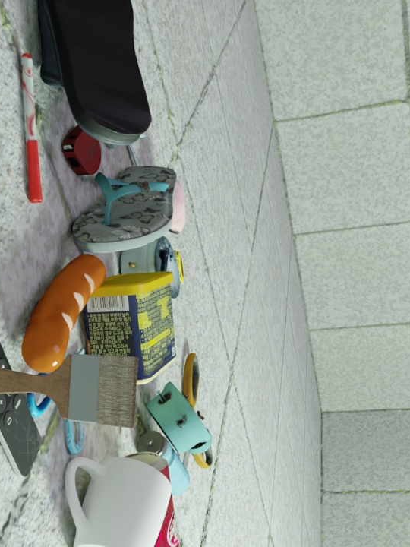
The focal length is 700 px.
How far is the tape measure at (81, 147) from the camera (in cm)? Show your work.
Edges: (78, 125), (78, 175)
Actual span across the view: about 5.4 cm
Span in the image = 175 - 125 = 50 px
Distance = focal length * actual span / span in the image = 700 * 5.4 / 50 = 75.6 cm
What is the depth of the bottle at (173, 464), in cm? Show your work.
Edges: (143, 433), (187, 489)
Actual span across the view: about 9.1 cm
Span in the image = sqrt((187 - 143)^2 + (489 - 433)^2) = 71 px
Distance = focal length * actual span / span in the image = 700 * 9.1 / 71 = 89.7 cm
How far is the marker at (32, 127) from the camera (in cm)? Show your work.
Edges: (27, 53), (35, 203)
Actual span across the view: about 14.0 cm
Span in the image = sqrt((35 - 27)^2 + (203 - 53)^2) = 150 px
Distance = focal length * actual span / span in the image = 700 * 14.0 / 150 = 65.3 cm
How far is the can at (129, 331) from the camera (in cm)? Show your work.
Edges: (138, 273), (138, 384)
Actual span across the view: about 12.3 cm
Span in the image = 384 - 273 = 111 px
Distance = focal length * actual span / span in the image = 700 * 12.3 / 111 = 77.6 cm
